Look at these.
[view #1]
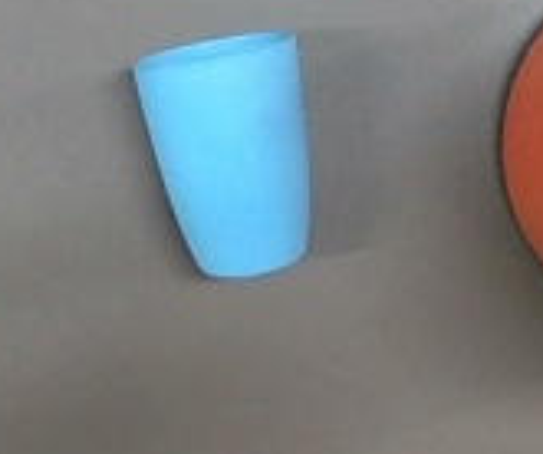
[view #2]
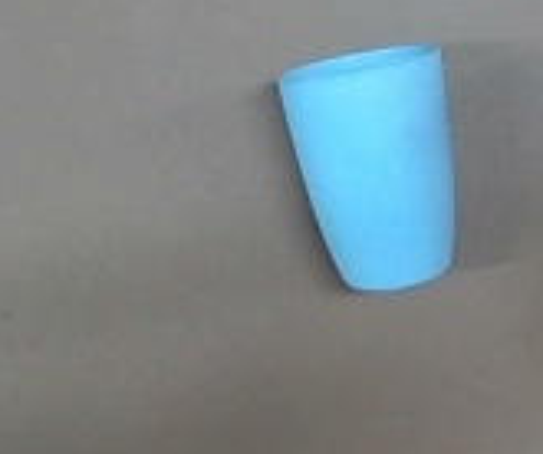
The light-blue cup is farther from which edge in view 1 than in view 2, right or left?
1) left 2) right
2
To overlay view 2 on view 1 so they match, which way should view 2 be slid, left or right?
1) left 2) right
1
